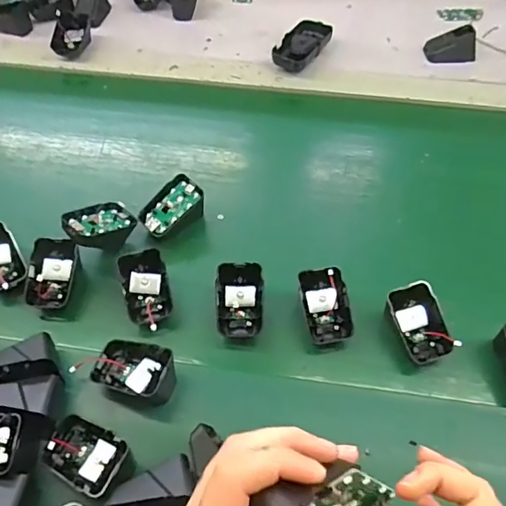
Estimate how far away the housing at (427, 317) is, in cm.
45.9
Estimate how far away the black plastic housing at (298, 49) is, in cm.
70.9
